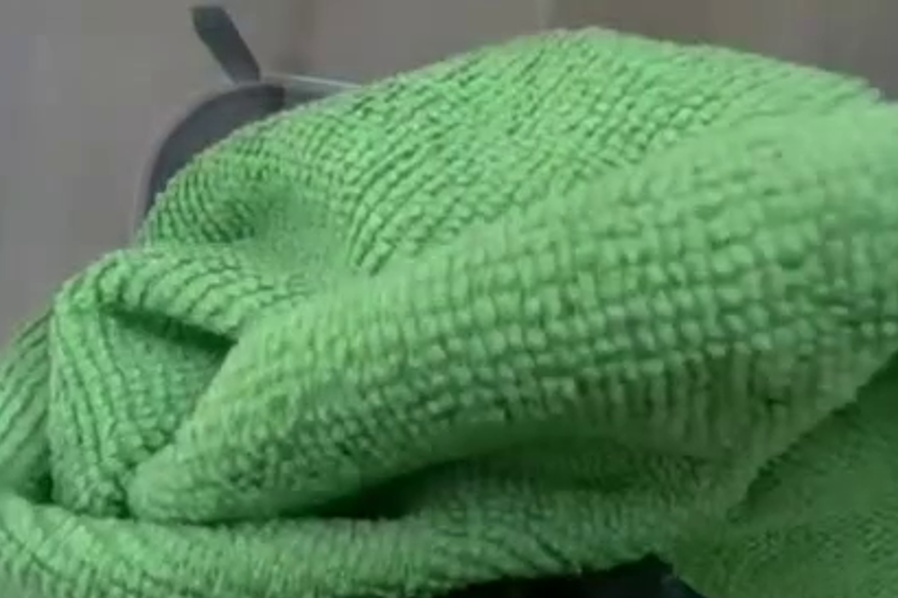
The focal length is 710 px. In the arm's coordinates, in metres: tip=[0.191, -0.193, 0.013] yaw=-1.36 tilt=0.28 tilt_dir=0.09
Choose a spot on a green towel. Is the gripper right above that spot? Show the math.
Green towel: pixel (563, 375)
Where the gripper would land: (484, 489)
Gap right in the image ~ 0.001 m
Gap up in the image ~ 0.024 m
Image right, in the arm's axes = (cos(yaw), sin(yaw)) = (cos(-1.36), sin(-1.36)) = (0.209, -0.978)
Image up, in the arm's axes = (-sin(yaw), cos(yaw)) = (0.978, 0.209)
Move = gap right * image right + gap up * image up = 0.001 * (0.209, -0.978) + 0.024 * (0.978, 0.209) = (0.024, 0.004) m
Goal = tip + move = (0.191, -0.193) + (0.024, 0.004) = (0.215, -0.189) m
Distance to move = sqrt(0.024**2 + 0.004**2) = 0.024 m
Lined up (within 0.02 m)? 0.024 >= 0.02, so no
